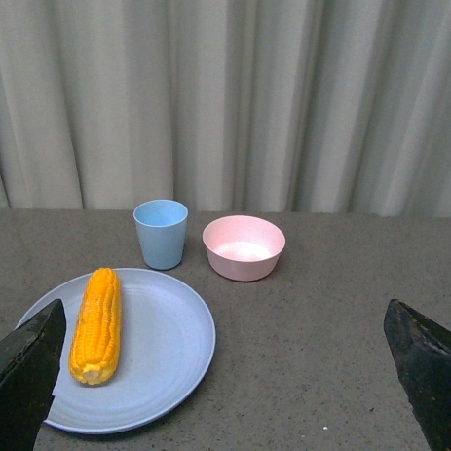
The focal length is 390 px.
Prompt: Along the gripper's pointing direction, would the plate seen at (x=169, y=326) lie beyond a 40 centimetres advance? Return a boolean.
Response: False

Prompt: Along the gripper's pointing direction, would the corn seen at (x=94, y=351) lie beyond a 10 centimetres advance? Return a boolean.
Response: True

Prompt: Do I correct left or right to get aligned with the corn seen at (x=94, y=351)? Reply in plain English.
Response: To reach the corn seen at (x=94, y=351), the hand has to go left.

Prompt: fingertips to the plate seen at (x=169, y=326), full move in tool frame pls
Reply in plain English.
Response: The TCP reaches the plate seen at (x=169, y=326) after a tool-frame translation of 2.9 centimetres left, 27.3 centimetres down and 26.4 centimetres forward.

